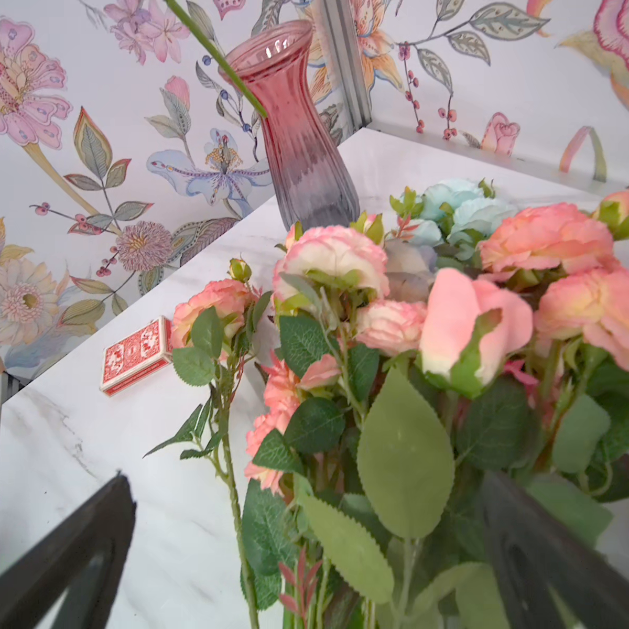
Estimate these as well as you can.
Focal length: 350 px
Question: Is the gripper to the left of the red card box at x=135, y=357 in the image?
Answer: no

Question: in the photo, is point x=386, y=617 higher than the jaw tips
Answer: No.

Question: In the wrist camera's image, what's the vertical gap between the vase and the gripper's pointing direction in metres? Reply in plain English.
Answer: That's 0.019m up, gripper frame.

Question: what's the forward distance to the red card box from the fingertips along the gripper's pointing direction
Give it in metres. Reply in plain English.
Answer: It's 0.299m.

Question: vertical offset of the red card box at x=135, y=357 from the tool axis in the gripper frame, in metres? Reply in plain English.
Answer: Shift 0.165m down.

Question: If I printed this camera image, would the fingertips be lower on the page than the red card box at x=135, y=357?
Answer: Yes.

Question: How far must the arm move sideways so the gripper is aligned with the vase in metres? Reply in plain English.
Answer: I'd say 0.008m to the right.

